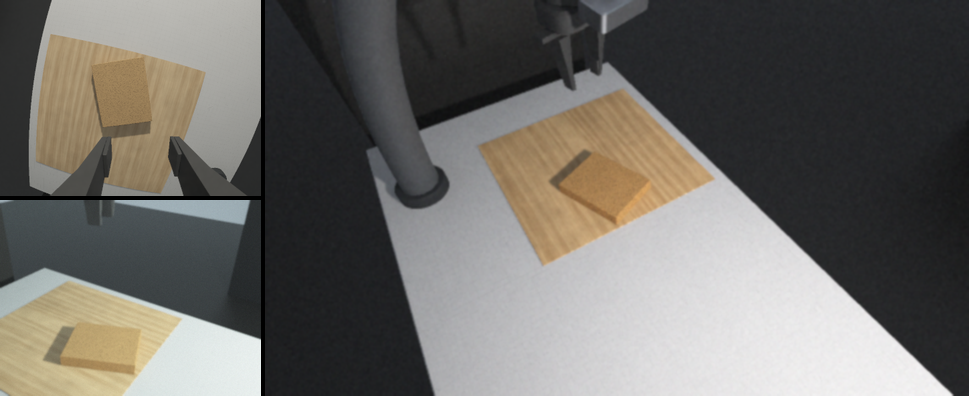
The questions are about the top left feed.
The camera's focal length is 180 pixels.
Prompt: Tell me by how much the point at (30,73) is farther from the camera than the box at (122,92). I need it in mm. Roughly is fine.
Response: 901 mm

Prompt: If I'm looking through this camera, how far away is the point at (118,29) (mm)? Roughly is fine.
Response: 330 mm

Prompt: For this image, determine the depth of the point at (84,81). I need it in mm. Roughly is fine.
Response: 352 mm

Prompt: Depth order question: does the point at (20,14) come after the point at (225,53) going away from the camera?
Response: yep

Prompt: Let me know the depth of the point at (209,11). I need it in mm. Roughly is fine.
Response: 317 mm

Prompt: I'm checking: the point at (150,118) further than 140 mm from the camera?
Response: yep

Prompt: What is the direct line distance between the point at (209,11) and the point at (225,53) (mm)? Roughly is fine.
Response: 97 mm

